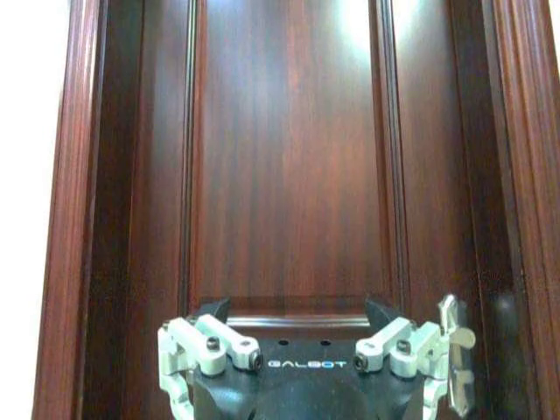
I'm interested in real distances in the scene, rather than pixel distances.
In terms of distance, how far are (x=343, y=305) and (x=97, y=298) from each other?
44.3cm

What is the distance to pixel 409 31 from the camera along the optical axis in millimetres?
571

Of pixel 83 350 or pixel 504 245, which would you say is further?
pixel 83 350

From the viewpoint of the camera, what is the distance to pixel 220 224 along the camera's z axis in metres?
0.59

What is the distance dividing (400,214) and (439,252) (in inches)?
3.28

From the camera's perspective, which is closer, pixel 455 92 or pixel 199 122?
pixel 455 92

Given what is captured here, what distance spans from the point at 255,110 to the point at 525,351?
0.54 m

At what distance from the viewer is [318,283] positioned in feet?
1.78

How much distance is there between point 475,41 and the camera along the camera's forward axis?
0.50 meters

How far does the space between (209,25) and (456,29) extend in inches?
20.02

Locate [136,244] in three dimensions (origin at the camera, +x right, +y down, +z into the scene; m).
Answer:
(-0.309, 0.049, 0.596)

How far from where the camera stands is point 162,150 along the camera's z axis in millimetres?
624

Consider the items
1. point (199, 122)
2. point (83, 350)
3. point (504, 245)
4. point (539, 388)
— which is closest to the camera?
point (539, 388)

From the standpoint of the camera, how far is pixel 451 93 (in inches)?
21.31

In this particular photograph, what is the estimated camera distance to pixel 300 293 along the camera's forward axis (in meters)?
0.55

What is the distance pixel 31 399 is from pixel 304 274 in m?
0.51

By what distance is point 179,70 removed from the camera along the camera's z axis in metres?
0.64

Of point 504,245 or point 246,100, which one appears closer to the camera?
point 504,245

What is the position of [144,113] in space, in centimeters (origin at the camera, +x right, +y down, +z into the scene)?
(-30.4, -16.3, 61.8)

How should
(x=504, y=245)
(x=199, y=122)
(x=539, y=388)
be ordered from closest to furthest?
1. (x=539, y=388)
2. (x=504, y=245)
3. (x=199, y=122)

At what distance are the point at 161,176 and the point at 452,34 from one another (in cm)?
62.9

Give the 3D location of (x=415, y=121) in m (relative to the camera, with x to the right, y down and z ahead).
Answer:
(0.249, -0.132, 0.547)

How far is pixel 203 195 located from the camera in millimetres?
604
